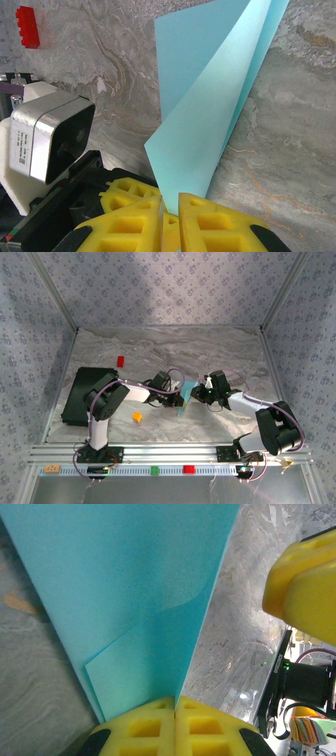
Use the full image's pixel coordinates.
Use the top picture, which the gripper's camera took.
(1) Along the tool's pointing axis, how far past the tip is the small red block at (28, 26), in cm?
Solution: 33.1 cm
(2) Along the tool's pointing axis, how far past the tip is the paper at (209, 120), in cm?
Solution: 3.4 cm
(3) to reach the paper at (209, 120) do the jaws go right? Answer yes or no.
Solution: Yes
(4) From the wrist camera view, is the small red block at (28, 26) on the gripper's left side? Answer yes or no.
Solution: Yes
